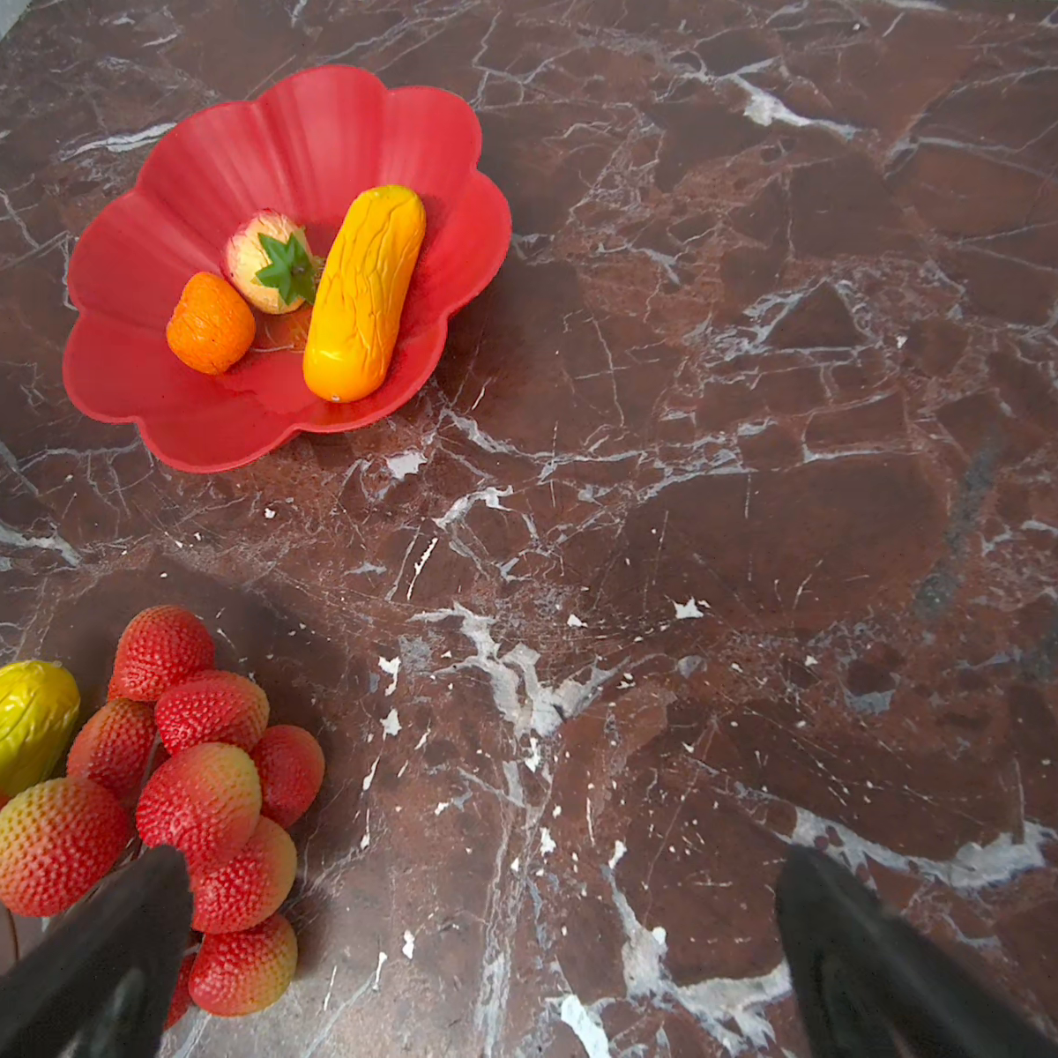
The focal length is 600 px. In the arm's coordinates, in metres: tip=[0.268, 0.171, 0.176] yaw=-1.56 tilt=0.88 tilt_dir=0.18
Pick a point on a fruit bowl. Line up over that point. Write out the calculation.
Fruit bowl: at (325, 137)
Going straight down, the gripper lands at: (554, 827)
Offset right in the image: about -0.120 m
Offset up in the image: about 0.371 m
Image right, in the arm's axes = (cos(yaw), sin(yaw)) = (cos(-1.56), sin(-1.56)) = (0.011, -1.000)
Image up, in the arm's axes = (-sin(yaw), cos(yaw)) = (1.000, 0.011)
Move = offset right * image right + offset up * image up = -0.120 * (0.011, -1.000) + 0.371 * (1.000, 0.011) = (0.370, 0.124) m
New position = tip + move = (0.268, 0.171) + (0.370, 0.124) = (0.638, 0.295) m
Distance to move = sqrt(0.370^2 + 0.124^2) = 0.390 m
Lined up already (within 0.02 m)? 0.390 >= 0.02, so no
